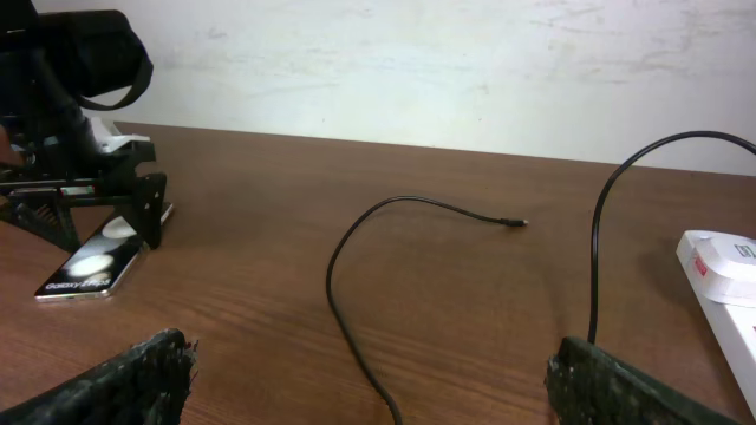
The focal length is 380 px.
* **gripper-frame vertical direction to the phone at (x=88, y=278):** down
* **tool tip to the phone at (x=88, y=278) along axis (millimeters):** 239
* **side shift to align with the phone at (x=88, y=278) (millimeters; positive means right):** -284
